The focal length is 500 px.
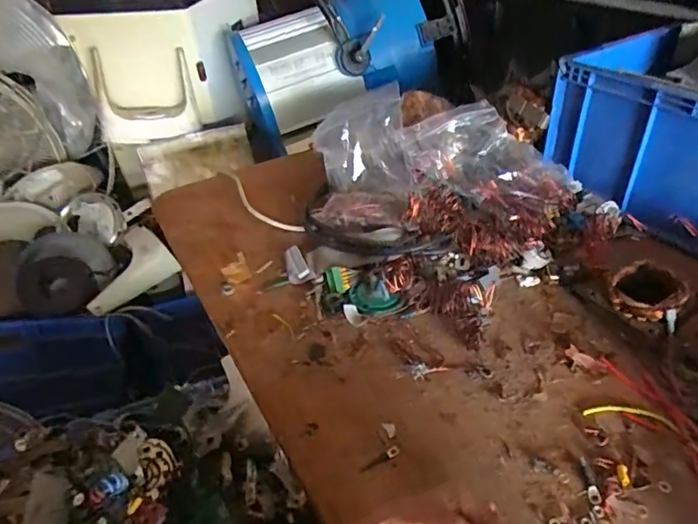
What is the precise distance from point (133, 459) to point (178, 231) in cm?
32.5

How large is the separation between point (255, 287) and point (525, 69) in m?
0.860

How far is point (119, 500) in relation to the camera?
63.0 cm

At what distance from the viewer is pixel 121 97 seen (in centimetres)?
126.1

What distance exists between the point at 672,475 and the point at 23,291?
119.0 cm

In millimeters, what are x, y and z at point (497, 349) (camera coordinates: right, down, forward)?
(154, 90, 510)

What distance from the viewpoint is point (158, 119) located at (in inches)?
47.17

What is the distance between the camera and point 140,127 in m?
1.197

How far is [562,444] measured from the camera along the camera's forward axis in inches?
16.76

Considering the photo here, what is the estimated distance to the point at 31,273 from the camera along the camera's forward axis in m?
1.110

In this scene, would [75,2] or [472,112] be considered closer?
[472,112]

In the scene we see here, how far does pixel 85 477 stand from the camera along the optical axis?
67.9cm

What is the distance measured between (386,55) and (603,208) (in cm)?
64.5

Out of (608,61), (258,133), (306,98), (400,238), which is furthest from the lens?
(258,133)

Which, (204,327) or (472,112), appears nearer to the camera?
(472,112)

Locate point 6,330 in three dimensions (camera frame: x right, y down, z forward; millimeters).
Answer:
(-690, 137, 1062)

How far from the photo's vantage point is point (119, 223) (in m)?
1.218

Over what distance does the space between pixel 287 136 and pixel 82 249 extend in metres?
0.520

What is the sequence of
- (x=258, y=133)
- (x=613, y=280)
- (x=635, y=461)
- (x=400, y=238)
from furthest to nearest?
(x=258, y=133) → (x=400, y=238) → (x=613, y=280) → (x=635, y=461)

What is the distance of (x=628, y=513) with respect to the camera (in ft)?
1.239

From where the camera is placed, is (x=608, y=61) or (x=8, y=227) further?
(x=8, y=227)

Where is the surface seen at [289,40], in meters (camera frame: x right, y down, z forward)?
(-0.127, -0.481, 1.102)

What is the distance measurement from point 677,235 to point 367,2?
0.816m
